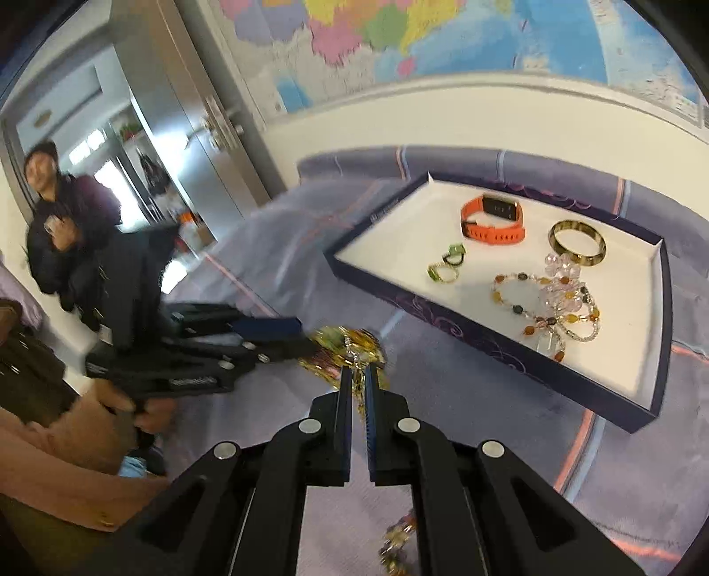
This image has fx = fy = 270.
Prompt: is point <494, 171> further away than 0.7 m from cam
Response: no

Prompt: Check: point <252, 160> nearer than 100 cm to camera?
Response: yes

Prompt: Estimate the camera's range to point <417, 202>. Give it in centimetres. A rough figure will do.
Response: approx. 31 cm

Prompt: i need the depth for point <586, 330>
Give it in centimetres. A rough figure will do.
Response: approx. 14 cm

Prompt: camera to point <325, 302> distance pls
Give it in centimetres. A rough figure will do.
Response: approx. 26 cm

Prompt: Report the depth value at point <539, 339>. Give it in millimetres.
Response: approx. 155 mm

